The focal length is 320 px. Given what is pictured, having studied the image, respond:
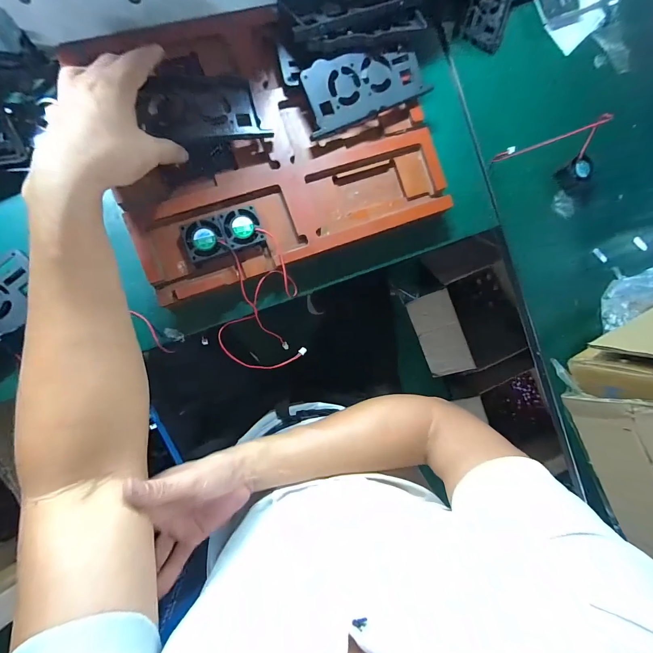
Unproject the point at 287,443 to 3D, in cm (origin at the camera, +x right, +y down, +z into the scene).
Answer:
(-4.3, 12.9, 35.3)

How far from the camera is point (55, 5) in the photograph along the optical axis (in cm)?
27.6

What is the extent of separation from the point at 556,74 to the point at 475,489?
0.565m

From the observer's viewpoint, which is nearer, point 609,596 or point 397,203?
point 609,596

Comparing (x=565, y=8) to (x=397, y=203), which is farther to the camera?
(x=565, y=8)

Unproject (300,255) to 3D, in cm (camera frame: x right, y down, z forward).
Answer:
(-2.9, -7.8, 35.4)

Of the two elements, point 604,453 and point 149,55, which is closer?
point 149,55

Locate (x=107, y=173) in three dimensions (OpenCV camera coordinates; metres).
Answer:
(-0.164, -0.115, 0.240)

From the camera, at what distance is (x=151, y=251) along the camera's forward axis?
0.328m

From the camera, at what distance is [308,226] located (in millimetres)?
353

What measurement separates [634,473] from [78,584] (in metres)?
0.504

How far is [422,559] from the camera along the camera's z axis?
269 millimetres

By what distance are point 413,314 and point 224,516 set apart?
0.890m

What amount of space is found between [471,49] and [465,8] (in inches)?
1.71

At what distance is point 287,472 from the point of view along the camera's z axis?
348mm

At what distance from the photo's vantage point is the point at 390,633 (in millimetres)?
244

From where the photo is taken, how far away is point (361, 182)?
0.380 m

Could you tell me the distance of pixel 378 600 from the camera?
10.11 inches

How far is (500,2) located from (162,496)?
677 mm

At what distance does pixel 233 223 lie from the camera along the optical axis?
0.333m

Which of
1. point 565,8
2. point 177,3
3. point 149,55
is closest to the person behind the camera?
point 149,55

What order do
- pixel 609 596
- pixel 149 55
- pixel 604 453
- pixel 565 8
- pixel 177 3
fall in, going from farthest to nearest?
pixel 565 8 → pixel 604 453 → pixel 177 3 → pixel 149 55 → pixel 609 596

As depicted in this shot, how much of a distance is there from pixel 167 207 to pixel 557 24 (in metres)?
0.564
